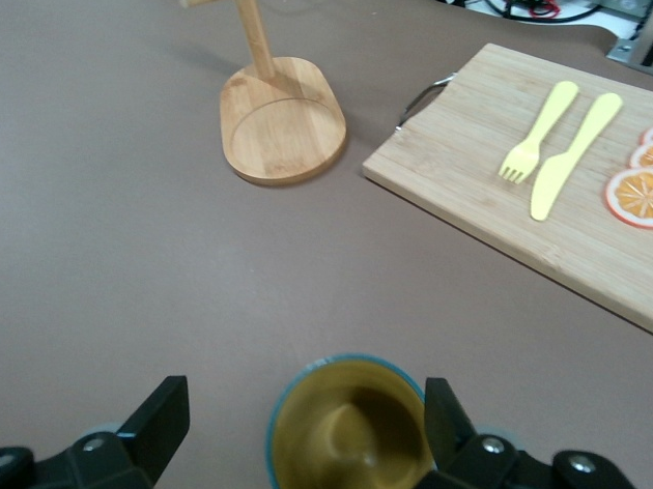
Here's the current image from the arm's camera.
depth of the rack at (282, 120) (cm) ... 46
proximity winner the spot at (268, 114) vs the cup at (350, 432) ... cup at (350, 432)
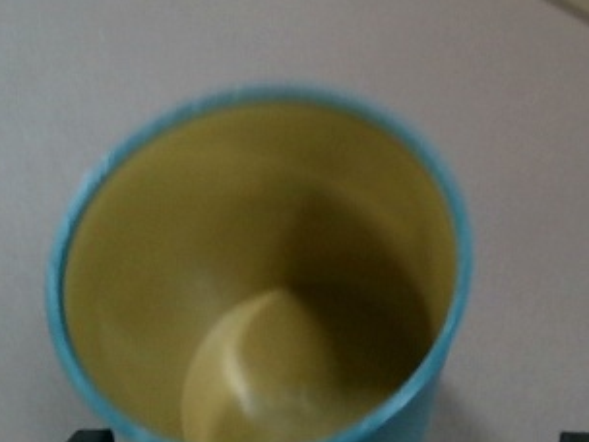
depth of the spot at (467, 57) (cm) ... 29
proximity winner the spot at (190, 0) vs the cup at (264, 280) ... cup at (264, 280)
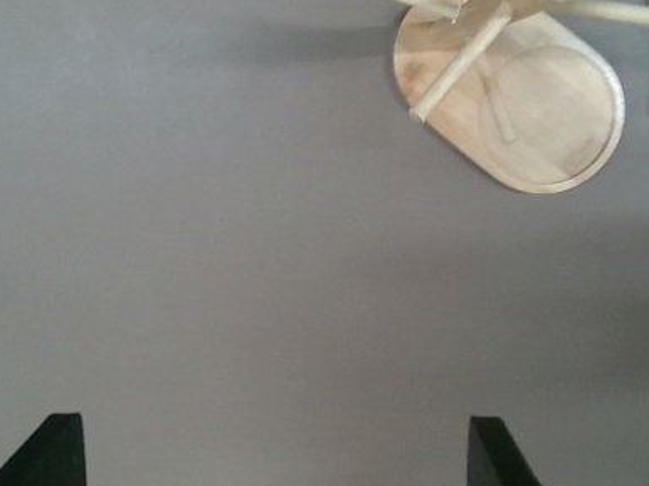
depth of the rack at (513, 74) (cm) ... 56
